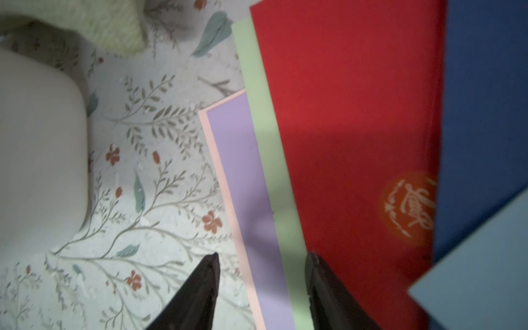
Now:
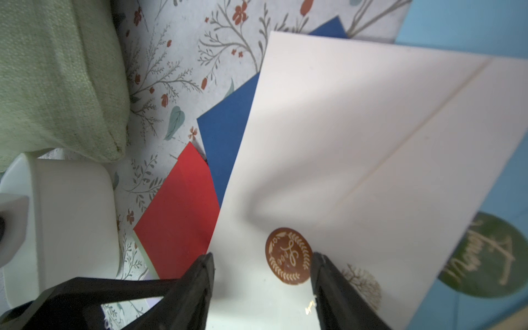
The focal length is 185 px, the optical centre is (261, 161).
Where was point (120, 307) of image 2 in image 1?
[78, 271]
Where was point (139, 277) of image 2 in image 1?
[119, 234]
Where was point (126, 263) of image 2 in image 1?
[96, 215]
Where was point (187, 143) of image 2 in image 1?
[232, 65]
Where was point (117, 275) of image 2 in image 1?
[79, 231]
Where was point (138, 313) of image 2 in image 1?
[110, 279]
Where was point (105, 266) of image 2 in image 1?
[66, 216]
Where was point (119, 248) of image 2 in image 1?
[88, 196]
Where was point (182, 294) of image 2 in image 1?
on the gripper
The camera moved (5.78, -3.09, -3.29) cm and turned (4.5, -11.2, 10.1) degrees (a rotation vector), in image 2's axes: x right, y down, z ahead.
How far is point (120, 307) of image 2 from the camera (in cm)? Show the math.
Same point in image 1: (78, 271)
Lens distortion: small, but non-square pixels can throw off triangulation
Depth by eye ≈ 22.3 cm
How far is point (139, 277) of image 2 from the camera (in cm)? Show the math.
Same point in image 1: (119, 234)
Lens distortion: small, but non-square pixels can throw off triangulation
Depth by eye ≈ 20.0 cm
